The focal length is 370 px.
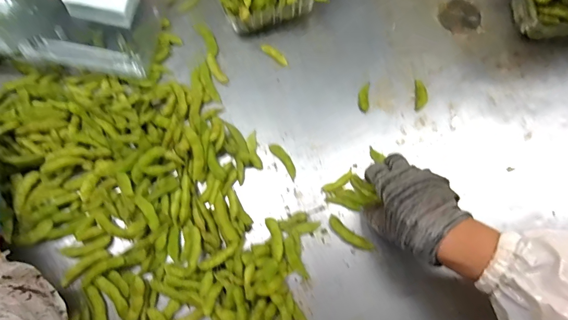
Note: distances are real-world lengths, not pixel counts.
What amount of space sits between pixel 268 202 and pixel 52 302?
0.788 ft

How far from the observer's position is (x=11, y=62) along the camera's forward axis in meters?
0.52

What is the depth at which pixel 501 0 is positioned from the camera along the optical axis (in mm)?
522

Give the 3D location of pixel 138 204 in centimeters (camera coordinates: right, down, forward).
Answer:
(-16.8, 5.1, 43.1)

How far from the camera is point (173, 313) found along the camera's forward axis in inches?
16.16

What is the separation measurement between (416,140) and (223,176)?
243 mm

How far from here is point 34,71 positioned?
1.687 ft

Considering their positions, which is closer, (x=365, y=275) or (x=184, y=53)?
(x=365, y=275)

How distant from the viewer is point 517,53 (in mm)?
499

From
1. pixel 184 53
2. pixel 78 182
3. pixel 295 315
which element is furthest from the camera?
pixel 184 53

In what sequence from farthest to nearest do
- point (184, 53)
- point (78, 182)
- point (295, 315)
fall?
point (184, 53)
point (78, 182)
point (295, 315)

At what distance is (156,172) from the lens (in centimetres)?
44.0

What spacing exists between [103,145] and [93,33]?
17.9cm

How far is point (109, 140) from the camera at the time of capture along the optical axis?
0.46 metres

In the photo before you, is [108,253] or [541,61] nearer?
[108,253]

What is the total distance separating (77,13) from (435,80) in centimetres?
49.1

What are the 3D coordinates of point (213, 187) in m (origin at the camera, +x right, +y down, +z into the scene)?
(-0.084, 0.033, 0.446)

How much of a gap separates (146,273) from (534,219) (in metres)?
0.45

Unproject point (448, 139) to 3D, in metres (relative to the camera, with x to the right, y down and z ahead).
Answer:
(0.206, -0.025, 0.469)

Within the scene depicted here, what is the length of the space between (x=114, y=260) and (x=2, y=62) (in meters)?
0.34

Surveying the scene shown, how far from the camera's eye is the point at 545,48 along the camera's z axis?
50.2 centimetres

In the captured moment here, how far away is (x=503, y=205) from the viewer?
437 mm

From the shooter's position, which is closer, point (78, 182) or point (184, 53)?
point (78, 182)
